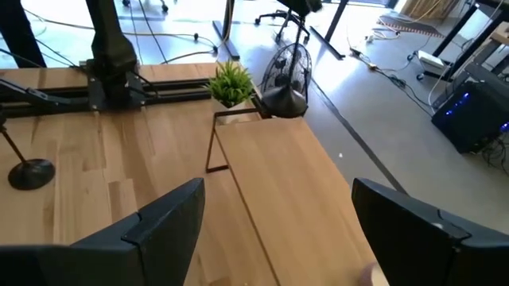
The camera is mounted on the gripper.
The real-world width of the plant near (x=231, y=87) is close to 10.2 centimeters.
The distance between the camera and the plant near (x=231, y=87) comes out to 61.8 centimeters.
